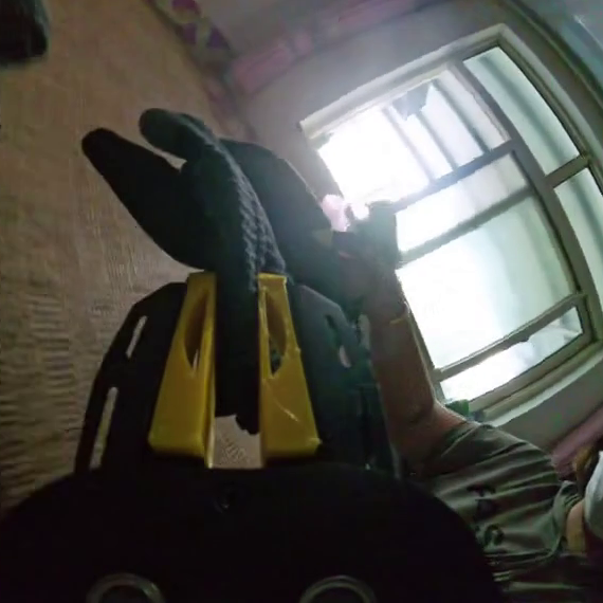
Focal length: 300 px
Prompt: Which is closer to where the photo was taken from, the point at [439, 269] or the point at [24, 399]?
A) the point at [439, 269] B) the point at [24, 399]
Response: B

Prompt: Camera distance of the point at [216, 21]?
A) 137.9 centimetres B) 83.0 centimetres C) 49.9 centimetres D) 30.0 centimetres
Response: A

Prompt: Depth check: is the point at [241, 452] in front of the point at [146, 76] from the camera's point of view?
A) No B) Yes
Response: B

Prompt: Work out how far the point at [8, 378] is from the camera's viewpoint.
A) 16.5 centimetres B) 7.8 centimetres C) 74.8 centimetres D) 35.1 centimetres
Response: A

